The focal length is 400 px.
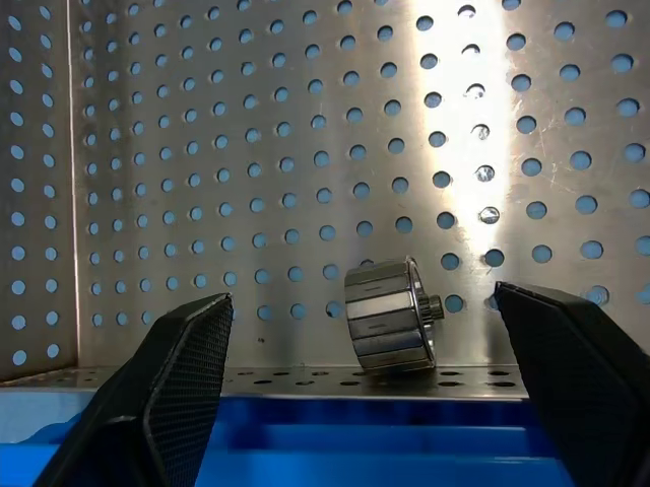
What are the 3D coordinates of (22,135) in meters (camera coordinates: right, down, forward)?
(-0.161, -0.060, 0.211)

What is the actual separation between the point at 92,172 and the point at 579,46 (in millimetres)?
248

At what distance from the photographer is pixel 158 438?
0.206 ft

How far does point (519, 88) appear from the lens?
0.165 meters

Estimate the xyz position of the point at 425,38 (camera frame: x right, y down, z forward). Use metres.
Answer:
(0.044, -0.093, 0.176)

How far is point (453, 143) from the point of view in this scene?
170 mm

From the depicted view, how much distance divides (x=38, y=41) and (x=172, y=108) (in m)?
0.090

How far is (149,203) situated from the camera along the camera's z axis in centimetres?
21.5

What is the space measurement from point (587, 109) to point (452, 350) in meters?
0.110

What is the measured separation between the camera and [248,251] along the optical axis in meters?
0.196

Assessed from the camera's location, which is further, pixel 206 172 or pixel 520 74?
pixel 206 172

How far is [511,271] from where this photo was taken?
6.32 inches

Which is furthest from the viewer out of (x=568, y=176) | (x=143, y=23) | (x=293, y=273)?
(x=143, y=23)

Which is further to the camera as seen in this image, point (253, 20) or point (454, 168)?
point (253, 20)

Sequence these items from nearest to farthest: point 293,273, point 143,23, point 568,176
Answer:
point 568,176 < point 293,273 < point 143,23

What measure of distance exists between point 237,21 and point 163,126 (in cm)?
6.8

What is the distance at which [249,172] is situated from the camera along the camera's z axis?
19.9 centimetres

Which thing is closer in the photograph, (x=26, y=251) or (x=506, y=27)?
(x=506, y=27)

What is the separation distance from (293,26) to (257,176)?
76 millimetres

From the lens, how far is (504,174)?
164 millimetres

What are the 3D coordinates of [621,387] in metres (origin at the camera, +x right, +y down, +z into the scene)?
(0.045, 0.021, 0.060)

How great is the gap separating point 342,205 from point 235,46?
104 mm

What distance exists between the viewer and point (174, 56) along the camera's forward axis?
0.216 meters
